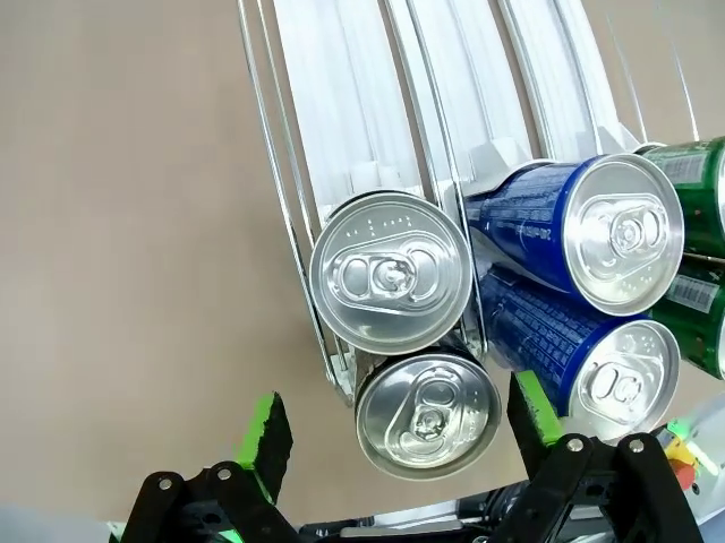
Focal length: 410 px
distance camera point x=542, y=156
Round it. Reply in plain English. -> 24 cm from the camera.
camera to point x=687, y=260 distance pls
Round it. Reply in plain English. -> 15 cm or so.
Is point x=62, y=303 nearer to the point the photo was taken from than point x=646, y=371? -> No
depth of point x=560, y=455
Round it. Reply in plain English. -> It's 9 cm away.
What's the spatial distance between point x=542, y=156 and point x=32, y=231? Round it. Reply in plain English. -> ~38 cm
